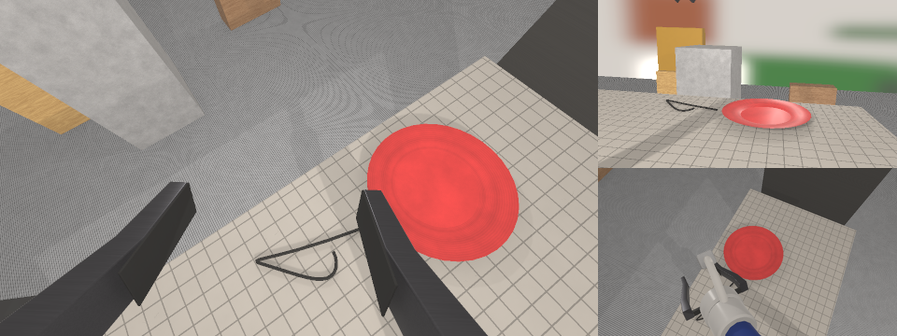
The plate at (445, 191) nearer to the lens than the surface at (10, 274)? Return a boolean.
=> true
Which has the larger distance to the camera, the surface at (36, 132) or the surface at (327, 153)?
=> the surface at (36, 132)
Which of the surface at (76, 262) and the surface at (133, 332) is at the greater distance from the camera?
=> the surface at (76, 262)
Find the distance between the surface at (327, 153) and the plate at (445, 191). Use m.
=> approx. 1.05 meters
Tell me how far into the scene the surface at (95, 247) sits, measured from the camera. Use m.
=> approx. 1.32 meters
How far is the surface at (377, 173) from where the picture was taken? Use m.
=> approx. 0.40 meters
